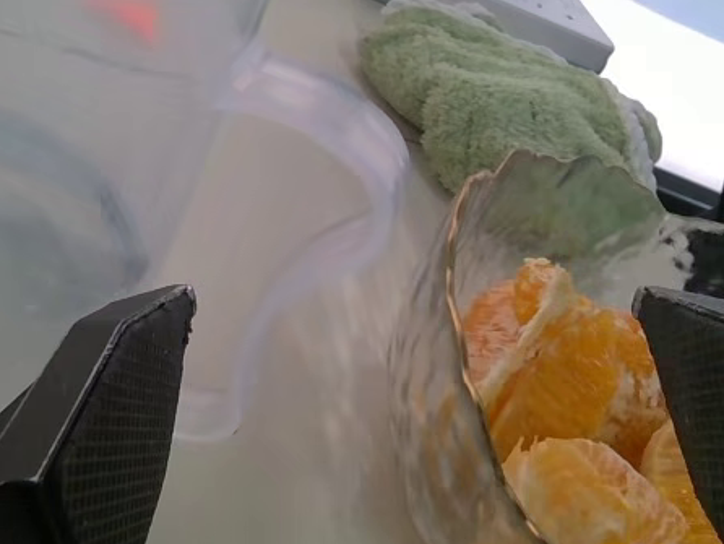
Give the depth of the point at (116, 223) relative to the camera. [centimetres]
16.6 cm

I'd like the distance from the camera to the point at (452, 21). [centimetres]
30.9 cm

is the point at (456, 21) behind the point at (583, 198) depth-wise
yes

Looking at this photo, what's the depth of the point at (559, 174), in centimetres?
20.1 cm

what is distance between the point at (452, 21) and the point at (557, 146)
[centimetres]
8.8 cm

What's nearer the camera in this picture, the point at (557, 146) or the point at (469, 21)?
the point at (557, 146)

